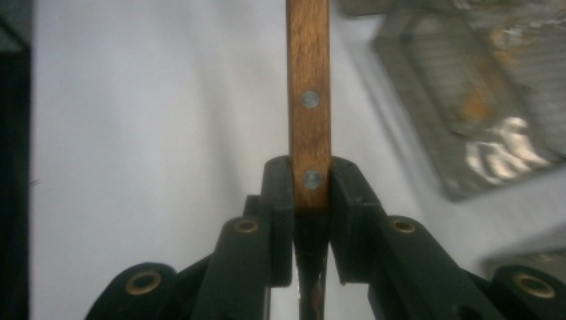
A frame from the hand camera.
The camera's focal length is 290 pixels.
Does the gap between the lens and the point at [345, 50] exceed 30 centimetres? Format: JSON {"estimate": false}
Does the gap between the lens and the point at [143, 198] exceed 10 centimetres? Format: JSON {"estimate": true}
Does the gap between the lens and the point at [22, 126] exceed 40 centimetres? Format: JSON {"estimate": false}
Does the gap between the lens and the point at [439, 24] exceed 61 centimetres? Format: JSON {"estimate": false}
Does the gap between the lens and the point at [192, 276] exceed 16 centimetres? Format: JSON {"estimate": false}
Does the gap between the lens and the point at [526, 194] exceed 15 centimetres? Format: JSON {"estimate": true}
